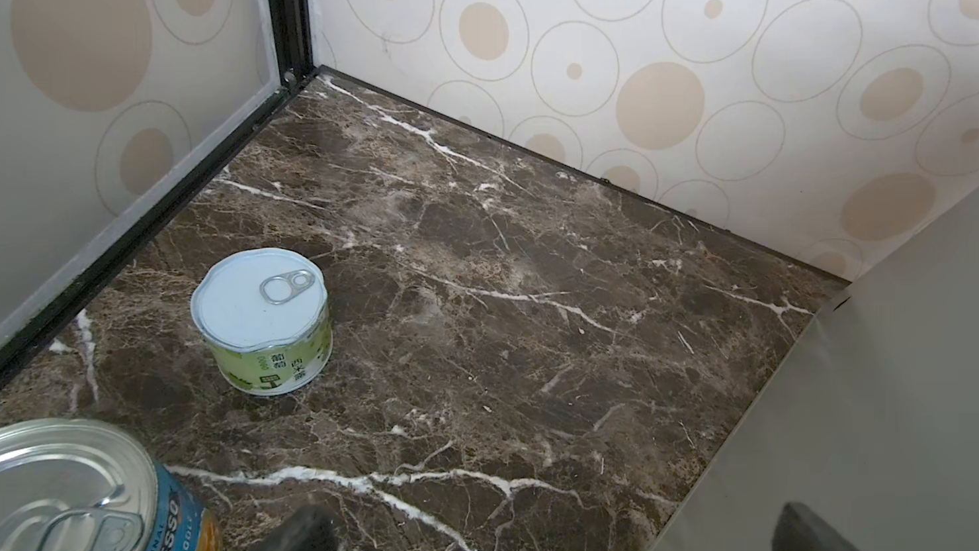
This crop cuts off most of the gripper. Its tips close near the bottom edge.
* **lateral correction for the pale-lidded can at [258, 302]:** Left
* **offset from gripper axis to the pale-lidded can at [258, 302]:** Left: 185 mm, down: 54 mm
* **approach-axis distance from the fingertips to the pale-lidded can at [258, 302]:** 192 mm
